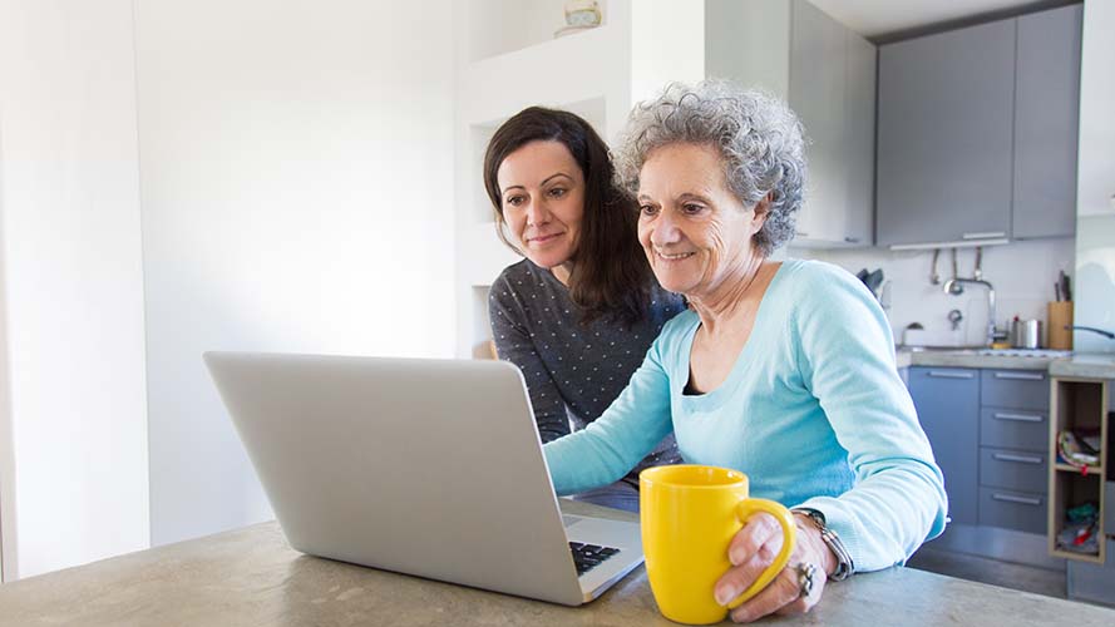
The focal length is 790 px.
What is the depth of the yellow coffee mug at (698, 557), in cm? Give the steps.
Edge pixels: (713, 465), (713, 624)
Physical size ≈ 12.2 cm
Size in pixels = 624 - 465 = 159 px
Depth = focal length × physical size / size in pixels = 790 × 12.2 / 159 = 60.6 cm
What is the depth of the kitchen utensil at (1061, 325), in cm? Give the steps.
Edge pixels: (1059, 300), (1059, 350)
Physical size ≈ 21.6 cm
Size in pixels = 350 - 300 = 50 px
Depth = focal length × physical size / size in pixels = 790 × 21.6 / 50 = 341.3 cm
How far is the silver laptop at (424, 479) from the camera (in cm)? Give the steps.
Edge pixels: (242, 440), (636, 517)
Physical size ≈ 34.9 cm
Size in pixels = √((636 - 242)² + (517 - 440)²) = 401 px
Depth = focal length × physical size / size in pixels = 790 × 34.9 / 401 = 68.8 cm
